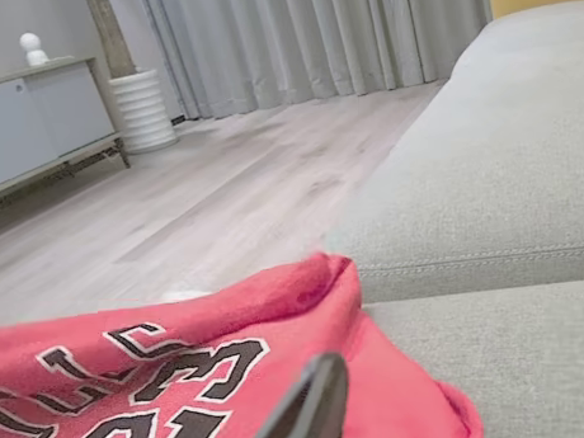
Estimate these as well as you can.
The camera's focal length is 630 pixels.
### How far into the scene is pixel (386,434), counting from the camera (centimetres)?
That's 24.0 cm.

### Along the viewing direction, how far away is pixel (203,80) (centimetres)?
Roughly 403.0 cm.

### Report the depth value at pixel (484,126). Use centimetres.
Around 78.7 cm.

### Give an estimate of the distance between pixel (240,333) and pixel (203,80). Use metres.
roughly 3.779 m

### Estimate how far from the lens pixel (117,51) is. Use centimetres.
I'd estimate 343.2 cm.

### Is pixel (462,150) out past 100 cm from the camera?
No

